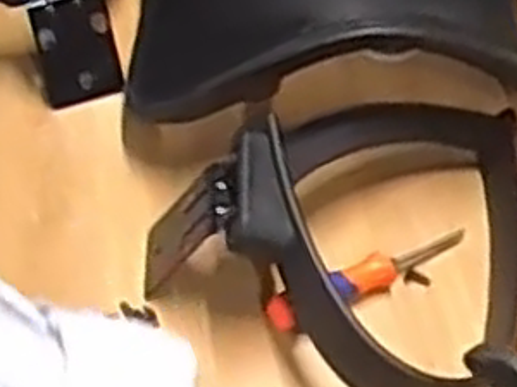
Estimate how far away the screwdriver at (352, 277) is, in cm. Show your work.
Edge pixels: (267, 319), (464, 234)
True span across the view ~ 16.8 cm
Span in the image = sqrt((464 - 267)**2 + (319 - 234)**2) = 215 px
Focal length ~ 1110 px
Distance from the camera = focal length * true span / span in the image = 1110 * 16.8 / 215 = 86.7 cm
